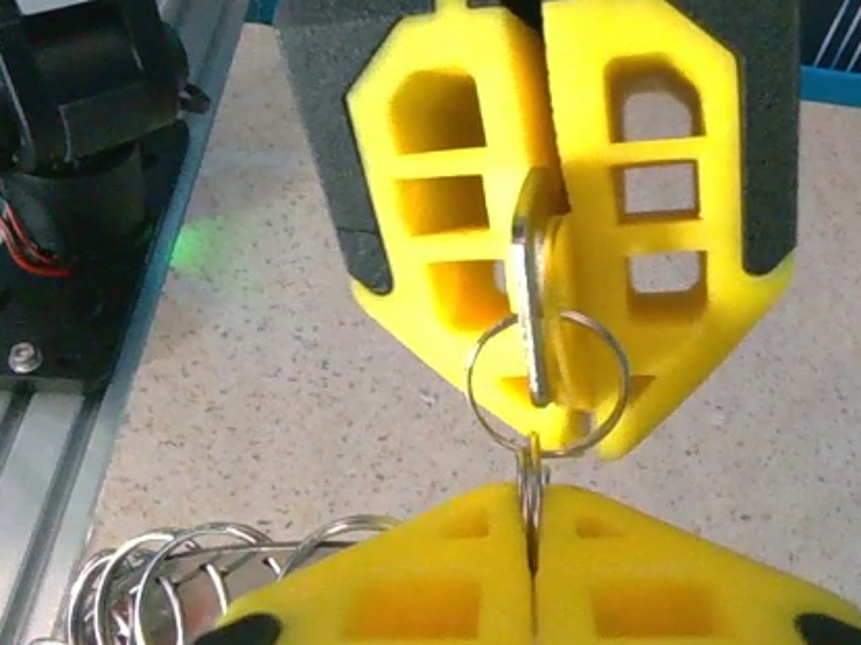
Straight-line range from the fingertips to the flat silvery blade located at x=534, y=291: 3 cm.
